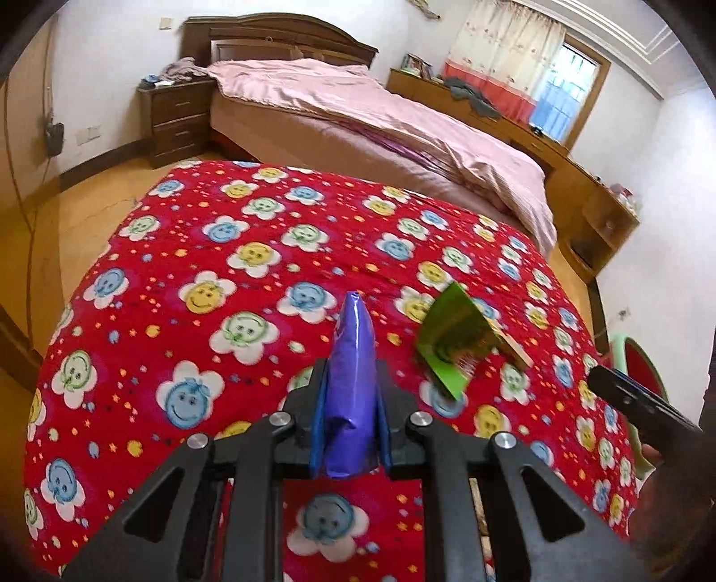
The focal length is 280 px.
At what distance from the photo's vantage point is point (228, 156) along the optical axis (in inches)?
53.30

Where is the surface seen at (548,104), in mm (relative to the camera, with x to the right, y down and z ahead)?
(2342, -2316, 2077)

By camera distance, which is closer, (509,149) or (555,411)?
(555,411)

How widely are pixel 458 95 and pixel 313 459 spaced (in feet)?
11.333

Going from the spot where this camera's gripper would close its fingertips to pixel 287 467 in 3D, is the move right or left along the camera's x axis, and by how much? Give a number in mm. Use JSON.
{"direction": "left", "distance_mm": 17}

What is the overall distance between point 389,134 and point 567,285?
1782 millimetres

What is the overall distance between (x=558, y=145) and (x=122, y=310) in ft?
12.234

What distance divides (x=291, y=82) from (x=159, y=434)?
1.714 meters

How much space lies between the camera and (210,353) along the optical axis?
0.145 meters

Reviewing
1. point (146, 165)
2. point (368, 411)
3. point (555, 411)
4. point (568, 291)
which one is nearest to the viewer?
point (368, 411)

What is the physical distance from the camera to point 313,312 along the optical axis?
18.7cm

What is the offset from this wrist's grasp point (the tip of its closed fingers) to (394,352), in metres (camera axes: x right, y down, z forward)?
(0.027, 0.003, 0.050)

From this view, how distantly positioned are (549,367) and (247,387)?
0.260 m

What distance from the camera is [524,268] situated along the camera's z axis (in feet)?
1.070

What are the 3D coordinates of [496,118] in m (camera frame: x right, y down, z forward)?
(1.556, -1.956, 2.270)

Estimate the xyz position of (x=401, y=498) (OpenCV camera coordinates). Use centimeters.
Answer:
(2.5, 11.0, 11.8)

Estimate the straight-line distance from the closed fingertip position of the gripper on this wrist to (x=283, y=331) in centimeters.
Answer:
6.1

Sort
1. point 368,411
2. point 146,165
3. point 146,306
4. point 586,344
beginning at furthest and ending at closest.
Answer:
point 146,165, point 586,344, point 146,306, point 368,411

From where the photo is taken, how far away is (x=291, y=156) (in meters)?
1.067

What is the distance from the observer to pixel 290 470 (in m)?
0.061

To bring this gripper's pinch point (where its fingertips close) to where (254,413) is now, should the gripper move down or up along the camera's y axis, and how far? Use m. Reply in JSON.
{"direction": "down", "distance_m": 0.028}

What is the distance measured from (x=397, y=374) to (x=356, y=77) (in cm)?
254.4

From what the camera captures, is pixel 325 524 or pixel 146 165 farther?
pixel 146 165

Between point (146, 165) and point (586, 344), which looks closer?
point (586, 344)

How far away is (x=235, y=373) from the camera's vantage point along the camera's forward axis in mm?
142

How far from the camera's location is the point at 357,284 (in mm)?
216

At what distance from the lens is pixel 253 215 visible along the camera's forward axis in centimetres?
24.1
